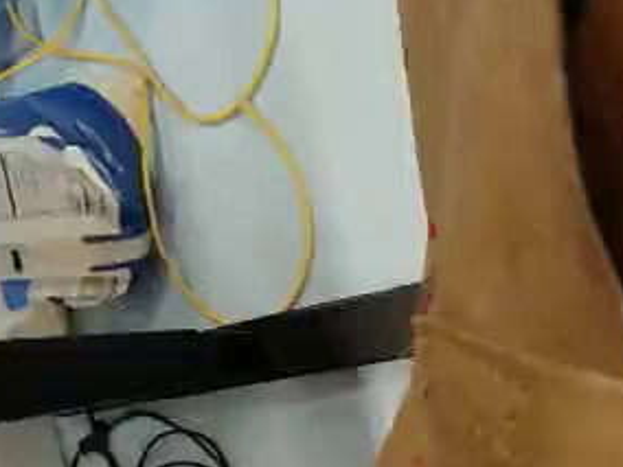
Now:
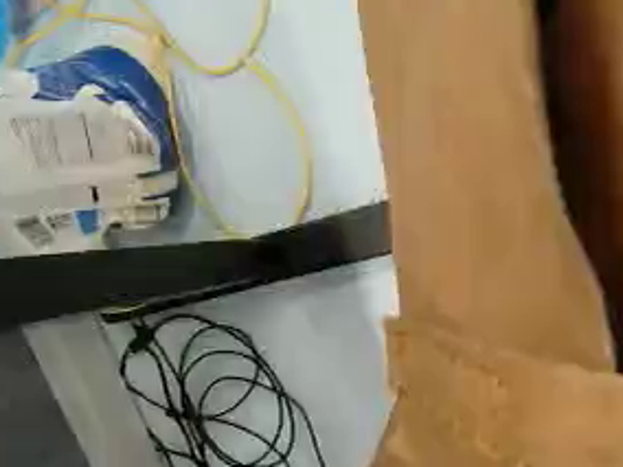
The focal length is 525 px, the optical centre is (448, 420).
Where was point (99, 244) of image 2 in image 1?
[29, 325]
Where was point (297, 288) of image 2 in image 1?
[280, 393]
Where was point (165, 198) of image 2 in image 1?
[124, 269]
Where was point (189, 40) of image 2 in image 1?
[179, 81]
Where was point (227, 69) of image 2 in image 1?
[220, 116]
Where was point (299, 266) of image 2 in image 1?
[284, 366]
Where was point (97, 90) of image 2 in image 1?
[47, 133]
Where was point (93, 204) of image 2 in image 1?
[19, 273]
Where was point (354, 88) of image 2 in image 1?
[375, 141]
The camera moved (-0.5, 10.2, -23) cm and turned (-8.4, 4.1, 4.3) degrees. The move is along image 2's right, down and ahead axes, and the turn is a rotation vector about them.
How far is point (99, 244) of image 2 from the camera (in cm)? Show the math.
Match in image 1: (29, 325)
Lens distortion: small
Without the rotation = (29, 325) rotated by (8.4, -4.1, -4.3) degrees = (-63, 271)
Disparity in x = -63 - 99 = -162 px
Pixels from centre = -63 - 448 = -511 px
Depth = (focal length × move right - pixels from centre × move ahead) / disparity = (525 × (-0.5) - (-511) × (-23)) / (-162) = (-262.5 - 11753) / (-162) = -12015.5 / (-162) = 74.2 cm
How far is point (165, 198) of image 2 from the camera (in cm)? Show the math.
Match in image 1: (124, 269)
Lens distortion: small
Without the rotation = (124, 269) rotated by (8.4, -4.1, -4.3) degrees = (35, 201)
Disparity in x = 35 - 165 = -130 px
Pixels from centre = 35 - 448 = -413 px
Depth = (focal length × move right - pixels from centre × move ahead) / disparity = (525 × (-0.5) - (-413) × (-23)) / (-130) = (-262.5 - 9499) / (-130) = -9761.5 / (-130) = 75.1 cm
